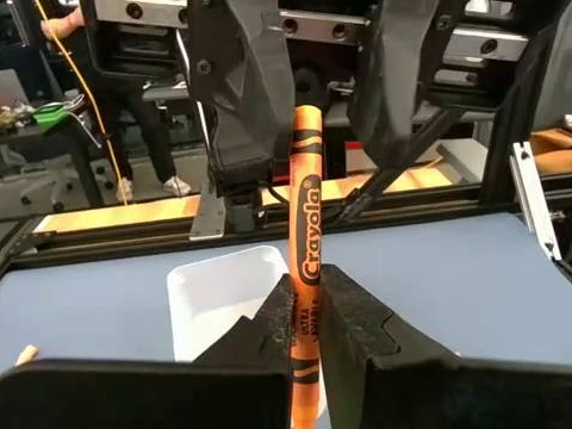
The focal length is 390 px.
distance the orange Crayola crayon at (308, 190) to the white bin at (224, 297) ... 37.2 cm
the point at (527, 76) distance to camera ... 49.1 cm
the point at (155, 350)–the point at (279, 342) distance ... 39.1 cm
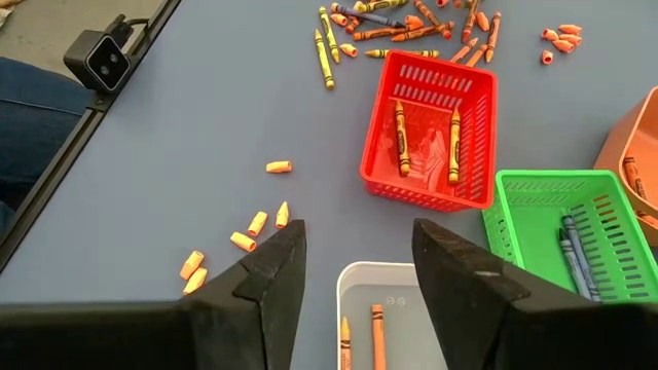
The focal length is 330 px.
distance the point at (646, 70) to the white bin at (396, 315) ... 45.3 cm
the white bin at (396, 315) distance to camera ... 28.8 cm
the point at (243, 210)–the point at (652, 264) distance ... 34.2 cm
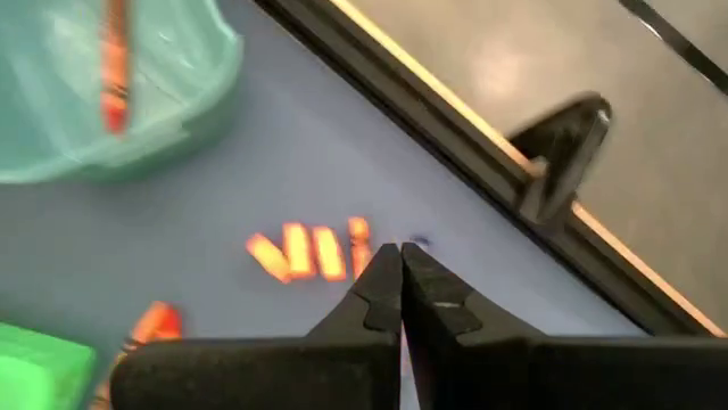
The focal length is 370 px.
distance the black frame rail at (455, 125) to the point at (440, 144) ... 1.2 cm
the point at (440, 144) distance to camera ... 18.7 cm
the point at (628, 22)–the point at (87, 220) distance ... 129.4 cm
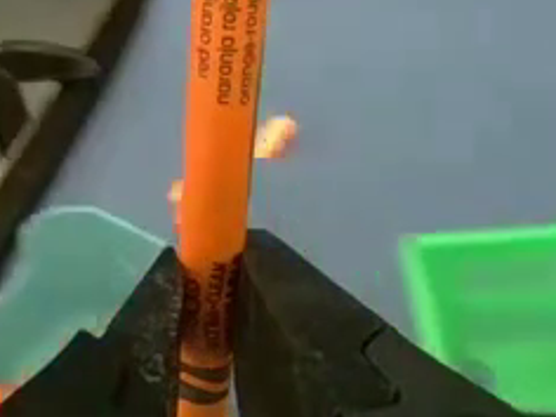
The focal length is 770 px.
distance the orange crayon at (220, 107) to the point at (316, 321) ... 2.6 cm
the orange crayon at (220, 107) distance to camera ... 8.7 cm
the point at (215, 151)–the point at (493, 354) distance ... 24.8 cm
